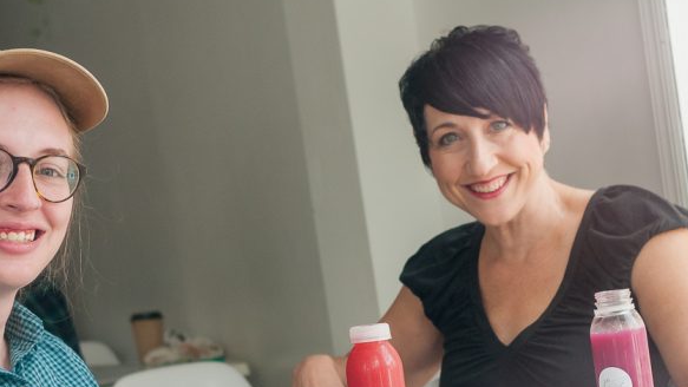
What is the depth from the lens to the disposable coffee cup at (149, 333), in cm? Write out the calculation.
Opposite edges: (143, 311), (143, 363)
Actual size across the line of sight ≈ 21.6 cm
Size in the image = 363 - 311 = 52 px
Focal length ≈ 1210 px
Depth = focal length · actual size / size in the image = 1210 · 21.6 / 52 = 502.6 cm
